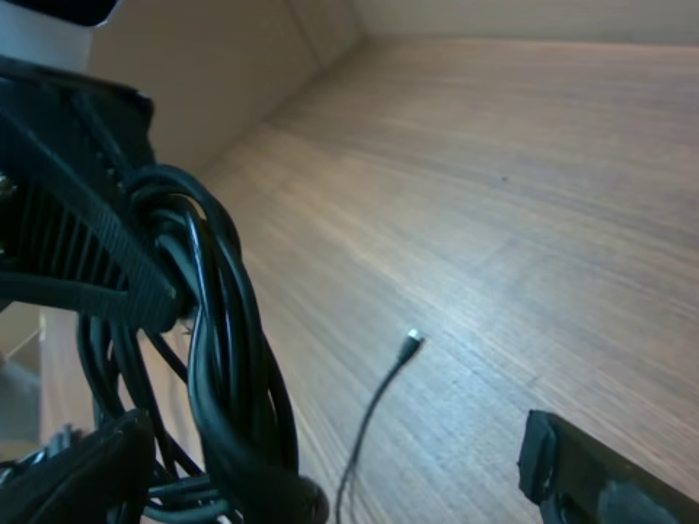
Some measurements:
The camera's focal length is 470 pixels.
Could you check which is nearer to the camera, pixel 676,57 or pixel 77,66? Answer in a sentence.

When pixel 676,57 and pixel 77,66 are compared by distance to the camera, the closer is pixel 77,66.

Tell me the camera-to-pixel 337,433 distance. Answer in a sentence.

The z-distance from the camera to pixel 337,433 is 367 mm.

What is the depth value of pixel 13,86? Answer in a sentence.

Pixel 13,86 is at a depth of 126 mm.

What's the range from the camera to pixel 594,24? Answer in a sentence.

Pixel 594,24 lies at roughly 543 mm from the camera.

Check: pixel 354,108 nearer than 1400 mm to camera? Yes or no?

Yes.

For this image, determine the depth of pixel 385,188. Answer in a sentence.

The depth of pixel 385,188 is 554 mm.

